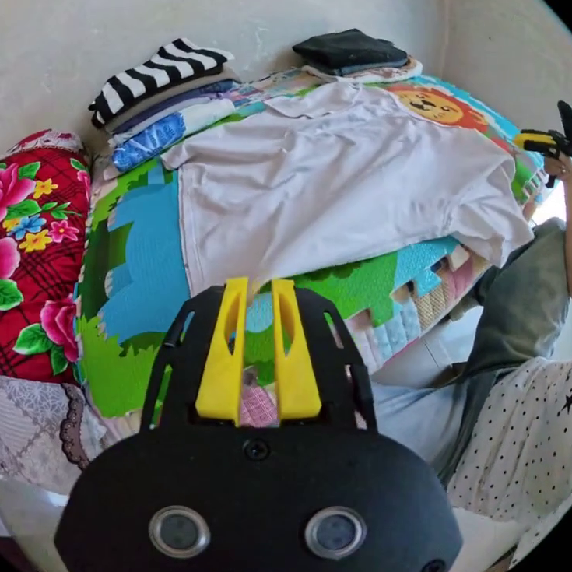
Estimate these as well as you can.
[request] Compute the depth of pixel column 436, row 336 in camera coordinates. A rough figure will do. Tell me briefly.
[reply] 82 centimetres.
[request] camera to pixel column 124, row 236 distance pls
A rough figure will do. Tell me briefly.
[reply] About 34 centimetres from the camera.
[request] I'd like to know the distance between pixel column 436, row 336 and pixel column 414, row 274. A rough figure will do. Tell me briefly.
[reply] About 75 centimetres.
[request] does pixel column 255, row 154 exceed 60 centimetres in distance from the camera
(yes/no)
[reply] no
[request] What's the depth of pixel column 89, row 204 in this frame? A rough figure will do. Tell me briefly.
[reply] Looks like 41 centimetres.
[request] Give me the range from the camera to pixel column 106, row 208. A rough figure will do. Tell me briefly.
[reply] 39 centimetres or so.
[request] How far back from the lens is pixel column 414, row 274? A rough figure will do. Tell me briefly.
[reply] Maybe 29 centimetres.
